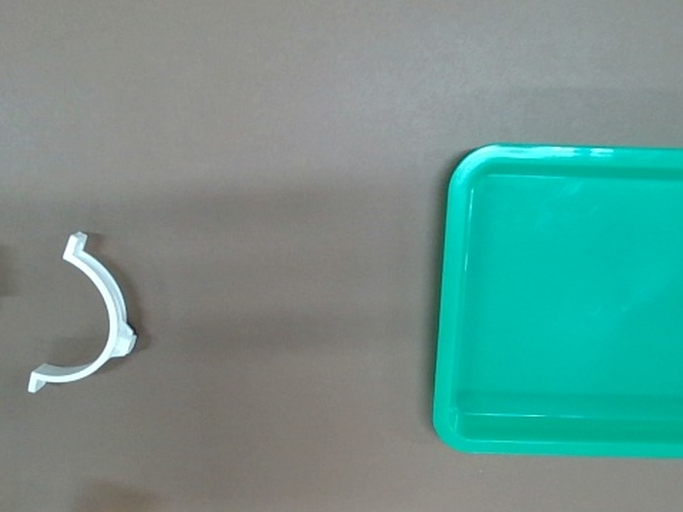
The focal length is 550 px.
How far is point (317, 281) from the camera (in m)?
0.479
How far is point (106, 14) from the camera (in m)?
0.415
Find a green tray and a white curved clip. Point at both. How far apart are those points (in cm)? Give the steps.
Green tray: at (630, 288), depth: about 47.7 cm
White curved clip: at (120, 342), depth: about 48.1 cm
Difference in the image plane: about 44.7 cm
Depth difference = 48.1 - 47.7 = 0.4 cm
Distance = sqrt(difference in the image plane^2 + depth difference^2) = sqrt(44.7^2 + 0.4^2) = 44.7 cm
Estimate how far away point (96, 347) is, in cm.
50.1
